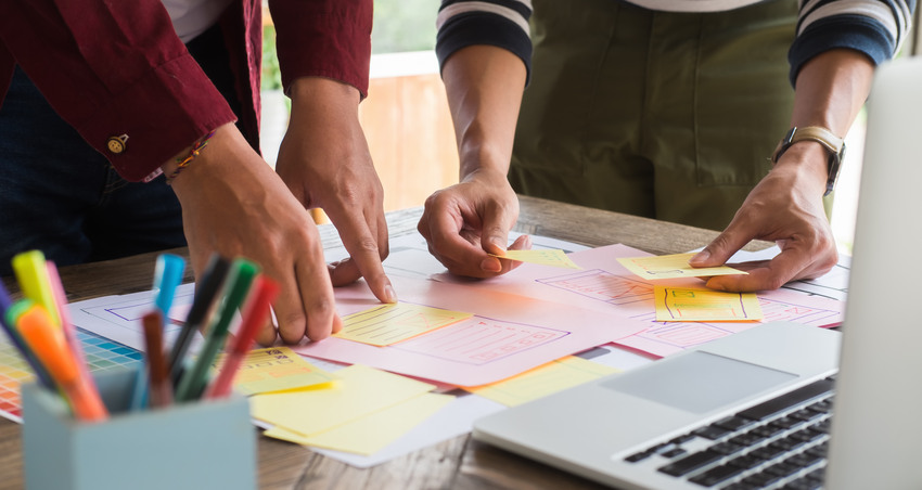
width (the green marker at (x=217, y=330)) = 0.9 centimetres.
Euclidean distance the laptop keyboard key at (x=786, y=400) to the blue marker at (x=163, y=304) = 42.0 centimetres.
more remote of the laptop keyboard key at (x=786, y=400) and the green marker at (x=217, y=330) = The laptop keyboard key.
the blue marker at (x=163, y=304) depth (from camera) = 69.5 centimetres.
